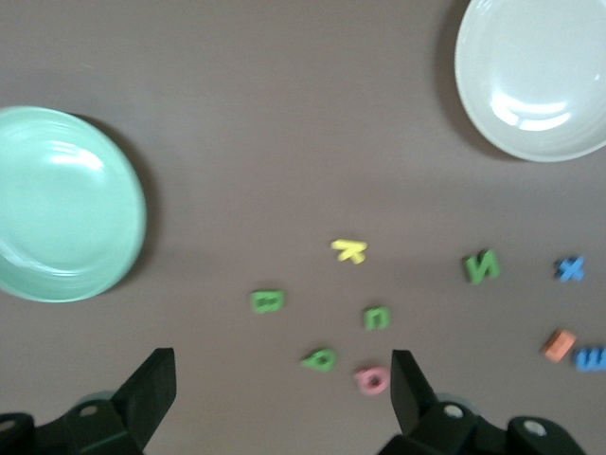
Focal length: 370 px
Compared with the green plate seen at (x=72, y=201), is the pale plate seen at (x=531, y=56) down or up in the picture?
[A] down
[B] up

B

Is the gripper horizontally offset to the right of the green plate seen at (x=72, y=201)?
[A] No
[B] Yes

B

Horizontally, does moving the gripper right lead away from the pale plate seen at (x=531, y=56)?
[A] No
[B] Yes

A

